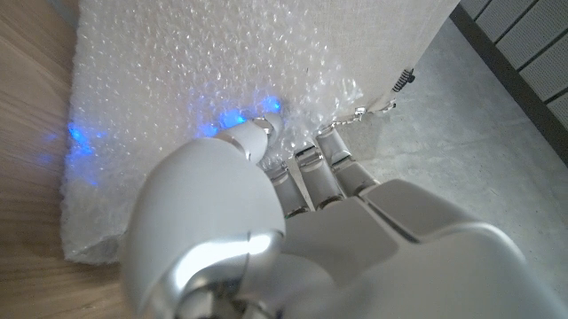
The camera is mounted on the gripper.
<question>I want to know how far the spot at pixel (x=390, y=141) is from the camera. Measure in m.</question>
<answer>0.994m</answer>
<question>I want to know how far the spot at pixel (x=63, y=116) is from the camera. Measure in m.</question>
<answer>0.178m</answer>
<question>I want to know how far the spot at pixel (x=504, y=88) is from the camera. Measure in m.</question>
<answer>1.096m</answer>
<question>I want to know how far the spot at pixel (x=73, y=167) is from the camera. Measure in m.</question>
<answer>0.165m</answer>
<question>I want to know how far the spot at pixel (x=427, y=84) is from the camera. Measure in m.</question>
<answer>1.116m</answer>
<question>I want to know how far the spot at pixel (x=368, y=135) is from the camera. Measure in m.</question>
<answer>1.010m</answer>
